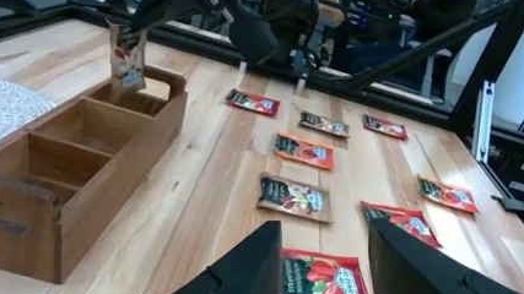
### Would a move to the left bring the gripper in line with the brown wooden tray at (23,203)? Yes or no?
yes

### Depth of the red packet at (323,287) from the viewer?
306 mm

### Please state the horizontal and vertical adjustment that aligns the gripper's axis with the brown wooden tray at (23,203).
left: 157 mm, then down: 35 mm

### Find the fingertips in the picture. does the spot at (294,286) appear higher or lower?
lower

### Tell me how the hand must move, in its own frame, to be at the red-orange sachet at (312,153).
right: 14 mm, then down: 95 mm, then forward: 379 mm

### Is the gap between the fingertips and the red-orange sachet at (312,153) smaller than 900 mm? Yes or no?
yes

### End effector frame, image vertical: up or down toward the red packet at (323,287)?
down

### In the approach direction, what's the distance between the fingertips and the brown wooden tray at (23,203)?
99 mm

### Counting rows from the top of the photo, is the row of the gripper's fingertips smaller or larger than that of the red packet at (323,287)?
smaller

